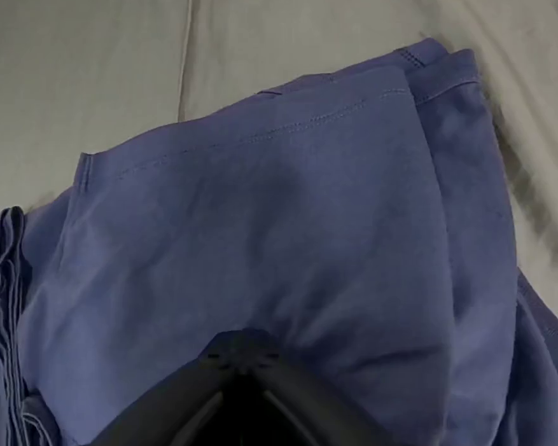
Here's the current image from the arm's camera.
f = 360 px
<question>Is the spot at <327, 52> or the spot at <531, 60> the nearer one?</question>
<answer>I'd say the spot at <531, 60>.</answer>
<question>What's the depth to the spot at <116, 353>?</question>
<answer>14.4 centimetres or so.</answer>
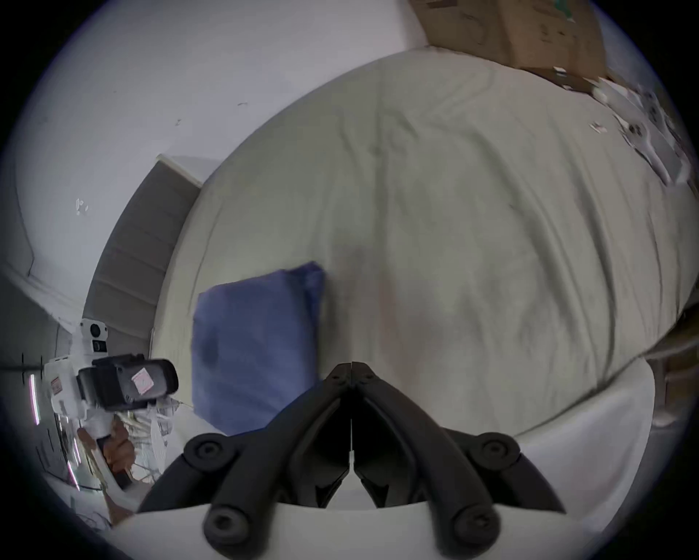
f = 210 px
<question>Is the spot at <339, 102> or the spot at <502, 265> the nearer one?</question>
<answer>I'd say the spot at <502, 265>.</answer>
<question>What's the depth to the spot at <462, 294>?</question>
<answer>14.9 centimetres or so.</answer>
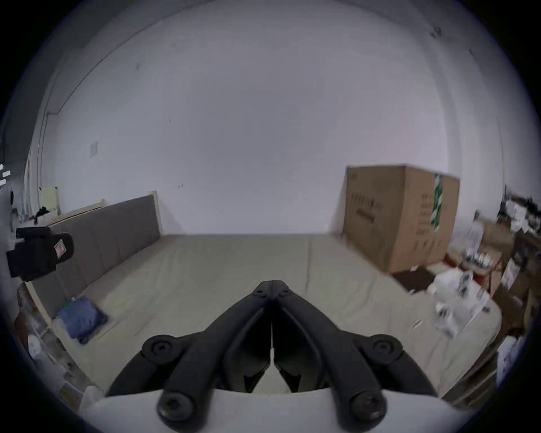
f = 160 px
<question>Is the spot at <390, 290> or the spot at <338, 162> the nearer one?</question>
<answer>I'd say the spot at <390, 290>.</answer>
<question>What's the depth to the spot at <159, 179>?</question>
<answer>109.1 centimetres or so.</answer>
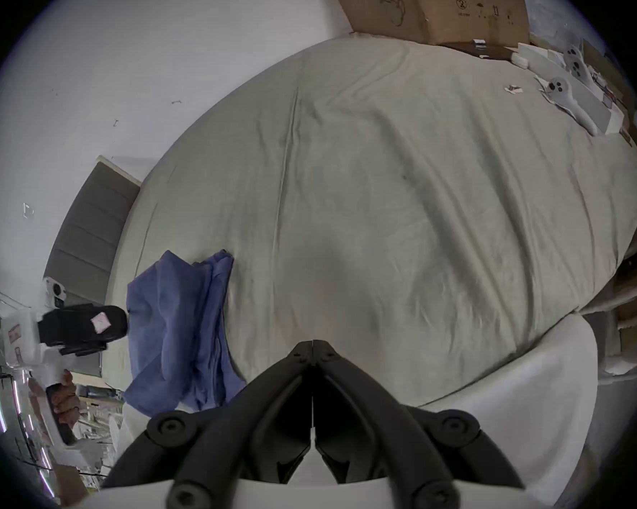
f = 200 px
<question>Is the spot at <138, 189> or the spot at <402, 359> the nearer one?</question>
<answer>I'd say the spot at <402, 359>.</answer>
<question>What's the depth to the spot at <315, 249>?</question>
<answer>18.7 centimetres or so.</answer>
